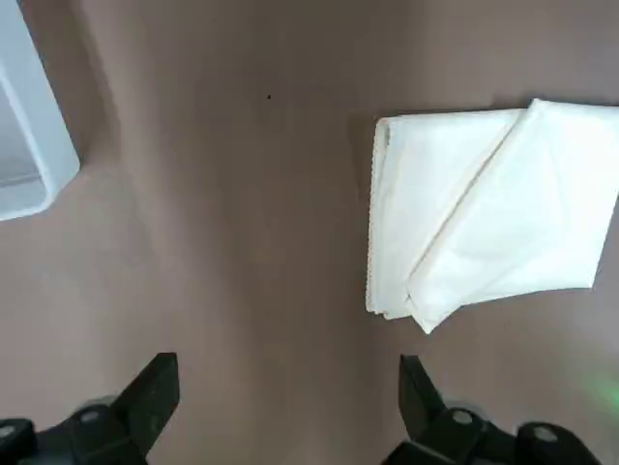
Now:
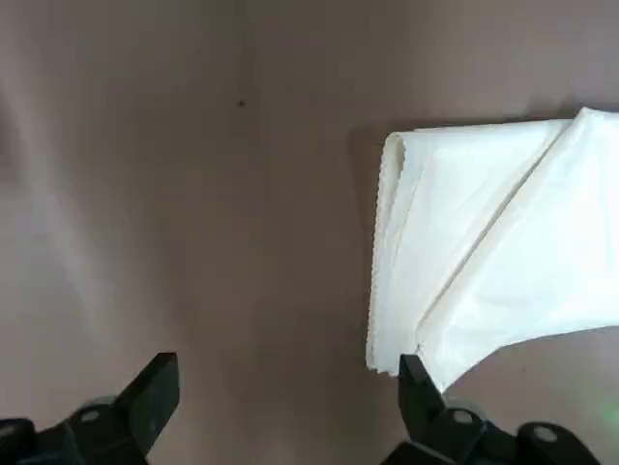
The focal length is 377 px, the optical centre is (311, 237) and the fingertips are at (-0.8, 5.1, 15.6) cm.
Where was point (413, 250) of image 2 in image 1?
[401, 212]
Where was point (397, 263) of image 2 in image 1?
[388, 222]
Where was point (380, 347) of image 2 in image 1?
[377, 295]
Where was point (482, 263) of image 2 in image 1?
[458, 225]
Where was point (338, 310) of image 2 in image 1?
[343, 261]
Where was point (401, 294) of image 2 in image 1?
[393, 250]
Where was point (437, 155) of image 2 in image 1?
[416, 136]
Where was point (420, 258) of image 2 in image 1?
[407, 219]
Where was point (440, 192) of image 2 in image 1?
[420, 166]
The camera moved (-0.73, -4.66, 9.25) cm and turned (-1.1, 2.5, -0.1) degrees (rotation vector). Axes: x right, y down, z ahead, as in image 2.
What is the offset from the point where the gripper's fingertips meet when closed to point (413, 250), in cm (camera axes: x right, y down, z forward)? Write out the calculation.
Match in image 1: (401, 212)
Lens distortion: small
Without the rotation = (401, 212) rotated by (1.1, -2.5, 0.1) degrees = (384, 205)
Disparity in y = 205 - 250 = -45 px
Pixels from centre = 205 - 237 = -32 px
Depth = (focal length × move down - pixels from centre × move ahead) / disparity = (377 × (-4.66) - (-32) × 9.25) / (-45) = (-1756.82 - (-296)) / (-45) = -1460.82 / (-45) = 32.5 cm
Right of the camera = (x - centre x) × depth / focal length = (413 - 311) × 32.5 / 377 = 8.8 cm
Down from the camera = (y - centre y) × depth / focal length = (250 - 237) × 32.5 / 377 = 1.1 cm
Offset = (right, down, depth) - fingertips = (8.8, 1.1, 32.5) - (-0.8, 5.1, 15.6) = (9.6, -4.0, 16.9) cm
Between the fingers? no
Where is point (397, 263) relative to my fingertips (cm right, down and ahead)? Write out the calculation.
Match in image 1: (388, 222)
Lens distortion: small
Without the rotation = (388, 222) rotated by (1.1, -2.5, 0.1) degrees = (371, 215)
Disparity in y = 215 - 263 = -48 px
Pixels from centre = 215 - 237 = -22 px
Depth = (focal length × move down - pixels from centre × move ahead) / disparity = (377 × (-4.66) - (-22) × 9.25) / (-48) = (-1756.82 - (-203.5)) / (-48) = -1553.32 / (-48) = 32.4 cm
Right of the camera = (x - centre x) × depth / focal length = (397 - 311) × 32.4 / 377 = 7.4 cm
Down from the camera = (y - centre y) × depth / focal length = (263 - 237) × 32.4 / 377 = 2.2 cm
Offset = (right, down, depth) - fingertips = (7.4, 2.2, 32.4) - (-0.8, 5.1, 15.6) = (8.2, -2.9, 16.8) cm
Between the fingers? no
